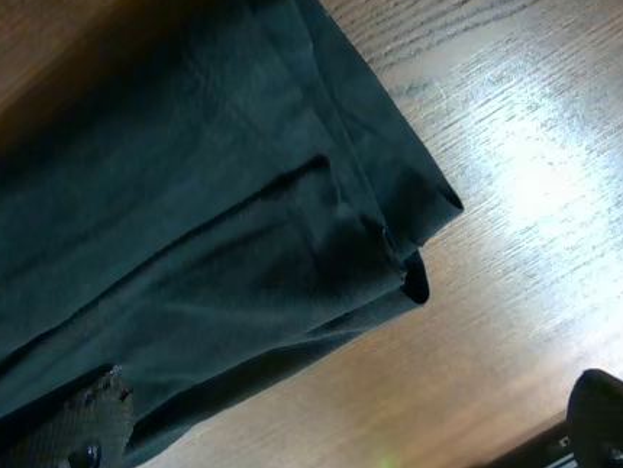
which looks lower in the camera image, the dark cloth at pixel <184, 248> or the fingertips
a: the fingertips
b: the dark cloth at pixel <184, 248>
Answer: a
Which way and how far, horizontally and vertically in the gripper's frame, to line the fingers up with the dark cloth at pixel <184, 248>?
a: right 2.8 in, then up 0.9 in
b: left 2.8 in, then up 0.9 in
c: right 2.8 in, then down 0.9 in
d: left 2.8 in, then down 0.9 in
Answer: d
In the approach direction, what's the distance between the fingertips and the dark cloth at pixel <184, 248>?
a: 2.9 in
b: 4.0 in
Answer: b
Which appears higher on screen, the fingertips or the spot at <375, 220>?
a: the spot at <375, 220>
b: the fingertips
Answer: a
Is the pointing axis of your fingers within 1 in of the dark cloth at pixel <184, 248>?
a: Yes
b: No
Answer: b
